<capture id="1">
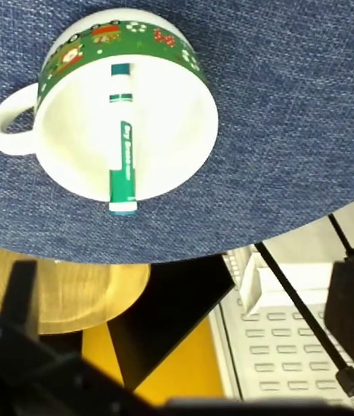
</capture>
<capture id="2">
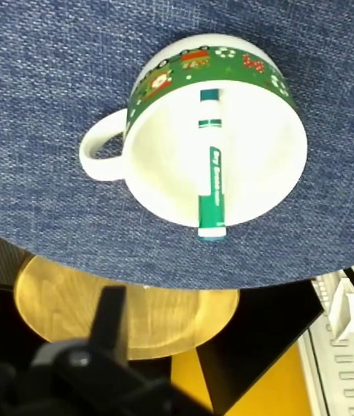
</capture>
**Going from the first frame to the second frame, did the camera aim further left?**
yes

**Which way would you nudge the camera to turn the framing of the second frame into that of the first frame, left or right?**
right

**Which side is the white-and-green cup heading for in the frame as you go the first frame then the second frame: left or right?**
right

